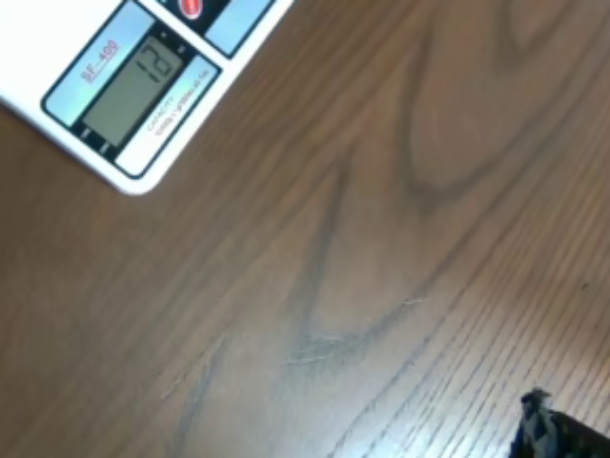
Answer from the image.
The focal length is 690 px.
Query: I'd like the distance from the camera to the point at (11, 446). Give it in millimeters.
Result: 285
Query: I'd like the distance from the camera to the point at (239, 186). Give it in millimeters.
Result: 329
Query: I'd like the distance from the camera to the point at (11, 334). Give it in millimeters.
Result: 290
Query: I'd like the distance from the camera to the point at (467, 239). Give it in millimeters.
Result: 361
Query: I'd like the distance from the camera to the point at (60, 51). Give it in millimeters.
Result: 288
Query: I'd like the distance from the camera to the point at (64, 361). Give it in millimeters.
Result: 295
